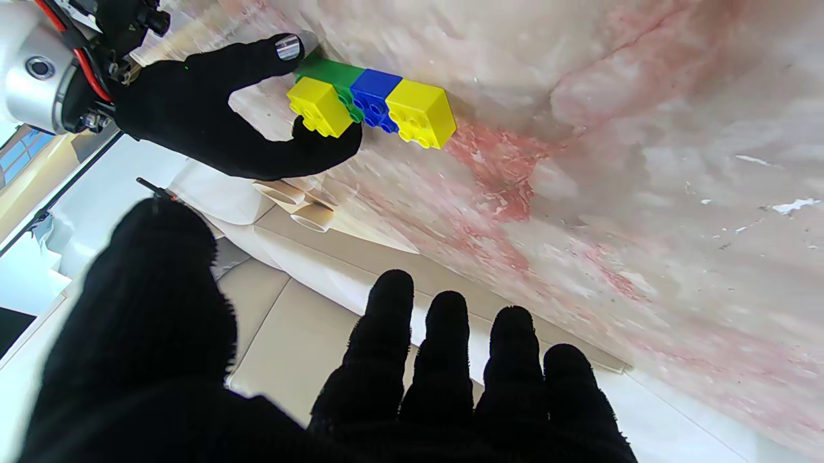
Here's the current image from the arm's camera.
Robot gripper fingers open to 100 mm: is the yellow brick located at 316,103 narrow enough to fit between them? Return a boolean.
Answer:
true
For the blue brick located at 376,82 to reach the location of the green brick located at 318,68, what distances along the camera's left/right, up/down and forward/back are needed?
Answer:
left 44 mm, up 23 mm and forward 28 mm
